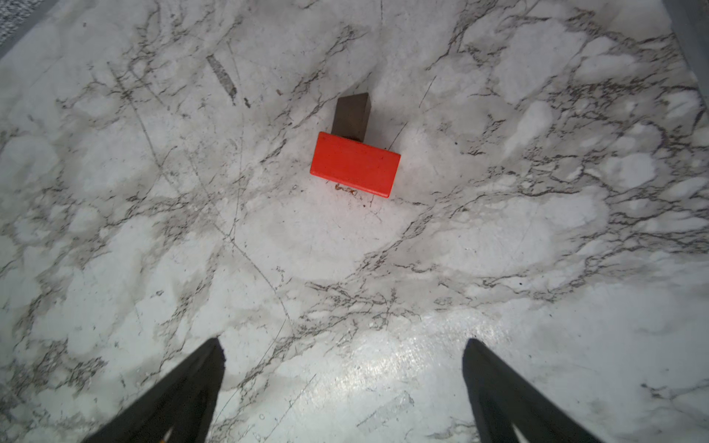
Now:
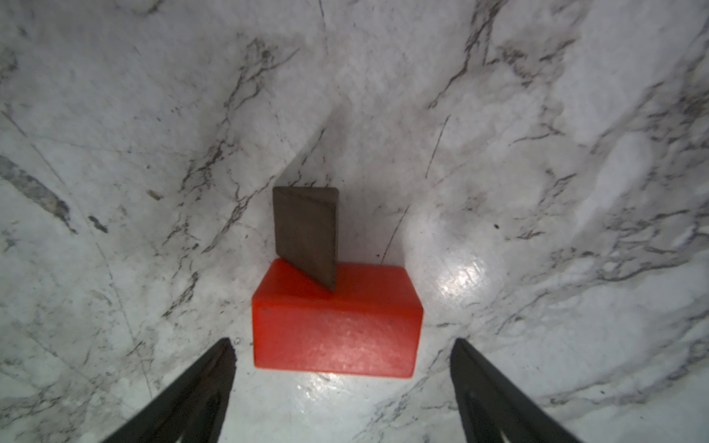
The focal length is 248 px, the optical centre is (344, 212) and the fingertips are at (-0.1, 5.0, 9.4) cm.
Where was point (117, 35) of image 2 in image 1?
[288, 15]
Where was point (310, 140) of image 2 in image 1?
[362, 77]
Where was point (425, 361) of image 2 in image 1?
[402, 228]
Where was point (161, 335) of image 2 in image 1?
[255, 174]
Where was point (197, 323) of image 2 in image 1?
[276, 170]
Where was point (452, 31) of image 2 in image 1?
[443, 34]
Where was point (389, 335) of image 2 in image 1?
[379, 168]
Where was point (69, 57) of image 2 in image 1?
[264, 22]
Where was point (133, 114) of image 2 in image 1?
[283, 51]
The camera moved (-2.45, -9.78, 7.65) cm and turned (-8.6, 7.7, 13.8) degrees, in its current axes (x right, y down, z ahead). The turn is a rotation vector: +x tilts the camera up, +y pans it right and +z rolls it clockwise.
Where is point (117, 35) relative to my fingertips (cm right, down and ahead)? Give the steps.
Same point in image 1: (288, 15)
Lens distortion: small, but non-square pixels can throw off triangulation
Depth ≈ 9.1 cm
Right of the camera ≈ -8.4 cm
Down from the camera ≈ -6.1 cm
From the fingertips = (right, down, depth) - fingertips = (-8.4, -6.1, 9.1) - (-0.1, 5.0, 9.4) = (-8.3, -11.1, -0.3) cm
Would the fingertips close on that exact spot? no
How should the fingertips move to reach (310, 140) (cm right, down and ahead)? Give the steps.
Same point in image 1: (362, 77)
Lens distortion: small, but non-square pixels can throw off triangulation
Depth ≈ 10.0 cm
Right of the camera ≈ -1.4 cm
Down from the camera ≈ -2.7 cm
From the fingertips = (right, down, depth) - fingertips = (-1.4, -2.7, 10.0) - (-0.1, 5.0, 9.4) = (-1.3, -7.7, 0.6) cm
Would the fingertips close on that exact spot? no
